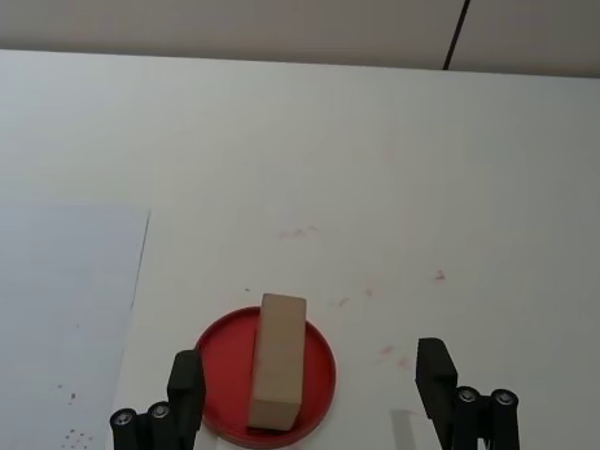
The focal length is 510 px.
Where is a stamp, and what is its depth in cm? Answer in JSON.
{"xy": [275, 362], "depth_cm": 19.3}
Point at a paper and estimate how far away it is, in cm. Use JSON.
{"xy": [1, 307], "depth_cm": 23.9}
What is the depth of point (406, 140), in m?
0.359
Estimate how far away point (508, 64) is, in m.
0.482
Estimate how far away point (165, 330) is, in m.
0.244
